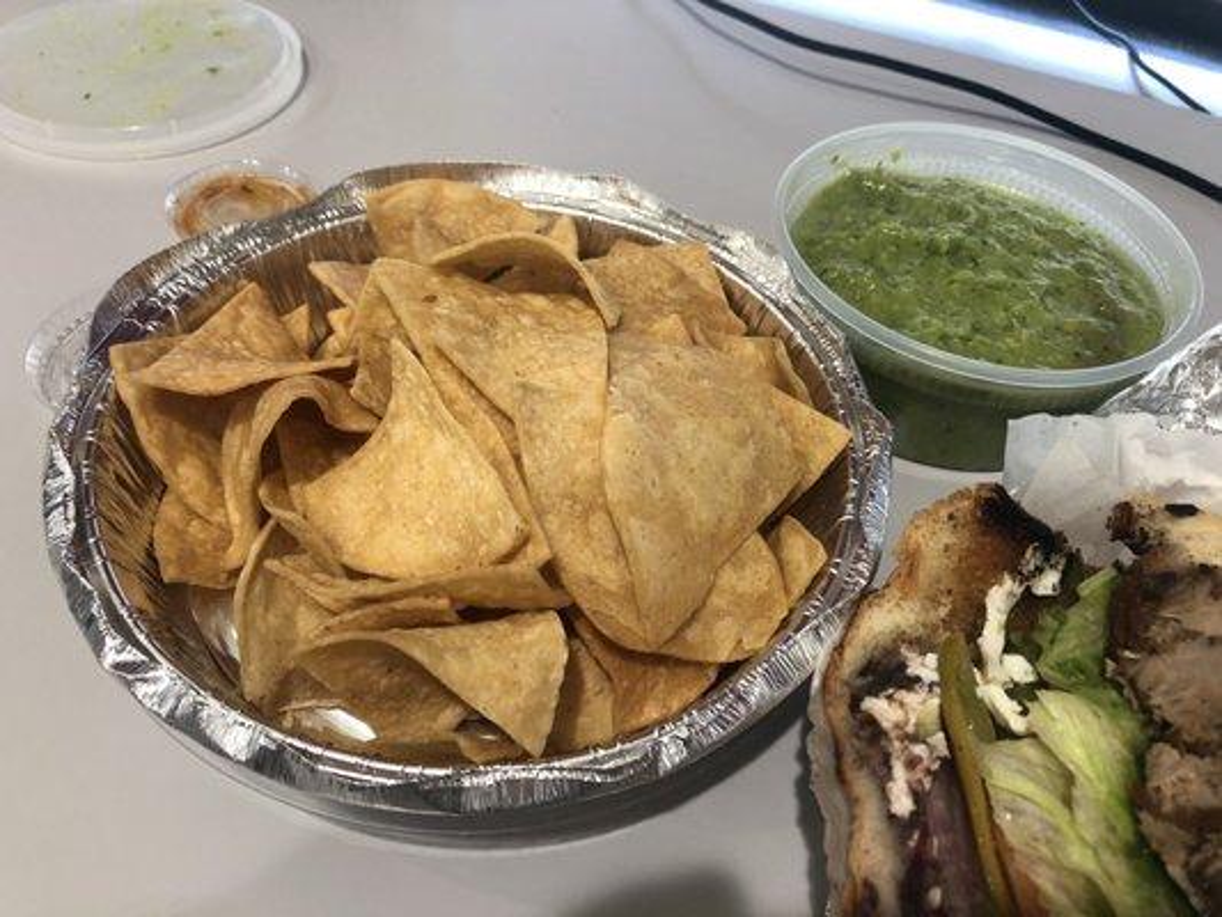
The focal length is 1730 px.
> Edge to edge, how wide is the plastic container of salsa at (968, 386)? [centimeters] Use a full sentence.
Side to side, the width of the plastic container of salsa at (968, 386) is about 11.8 centimeters.
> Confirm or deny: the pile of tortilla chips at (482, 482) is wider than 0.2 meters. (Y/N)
N.
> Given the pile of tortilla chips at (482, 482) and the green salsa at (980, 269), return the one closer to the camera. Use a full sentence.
The nearer to the camera, of the pile of tortilla chips at (482, 482) and the green salsa at (980, 269), is the pile of tortilla chips.
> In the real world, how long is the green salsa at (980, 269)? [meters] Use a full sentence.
The overall length of the green salsa at (980, 269) works out to 0.104 meters.
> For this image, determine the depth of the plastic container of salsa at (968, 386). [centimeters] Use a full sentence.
The plastic container of salsa at (968, 386) has a depth from the camera of 45.0 centimeters.
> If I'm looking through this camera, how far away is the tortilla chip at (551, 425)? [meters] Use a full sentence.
The tortilla chip at (551, 425) appears at a camera distance of 0.400 meters.
